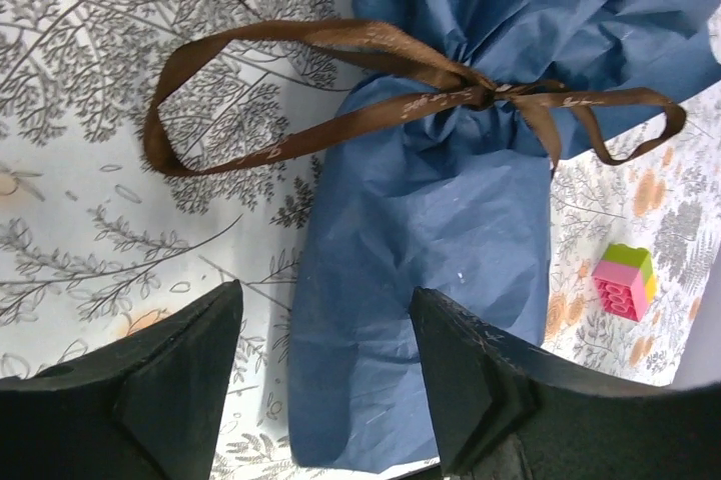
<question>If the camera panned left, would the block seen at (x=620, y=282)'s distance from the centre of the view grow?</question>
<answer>yes</answer>
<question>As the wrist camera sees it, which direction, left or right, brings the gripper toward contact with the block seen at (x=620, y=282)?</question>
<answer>right</answer>
